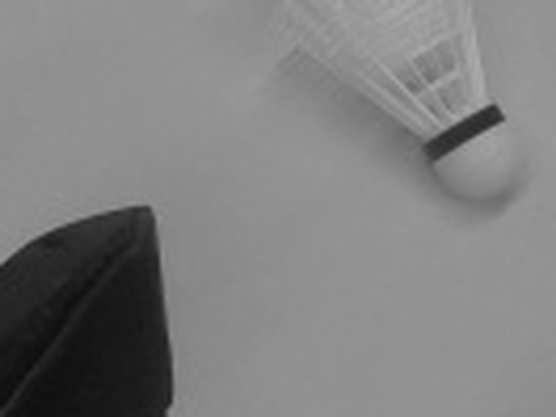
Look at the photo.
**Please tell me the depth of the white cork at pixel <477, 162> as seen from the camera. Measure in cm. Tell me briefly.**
25.9 centimetres.

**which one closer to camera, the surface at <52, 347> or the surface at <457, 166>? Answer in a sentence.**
That's the surface at <52, 347>.

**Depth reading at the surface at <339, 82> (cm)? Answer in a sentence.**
Its depth is about 29.5 centimetres.

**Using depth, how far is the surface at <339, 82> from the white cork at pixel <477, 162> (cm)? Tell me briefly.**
Somewhere around 5.9 centimetres.

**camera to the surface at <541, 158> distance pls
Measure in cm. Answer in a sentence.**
I'd estimate 28.6 centimetres.

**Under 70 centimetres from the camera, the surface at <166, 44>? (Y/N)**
Y

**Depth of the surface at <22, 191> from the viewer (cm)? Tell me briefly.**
Maybe 27.2 centimetres.

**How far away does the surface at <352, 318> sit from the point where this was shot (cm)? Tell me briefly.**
Somewhere near 25.9 centimetres.

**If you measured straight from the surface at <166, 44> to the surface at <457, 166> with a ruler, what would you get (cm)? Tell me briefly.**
Roughly 10.1 centimetres.

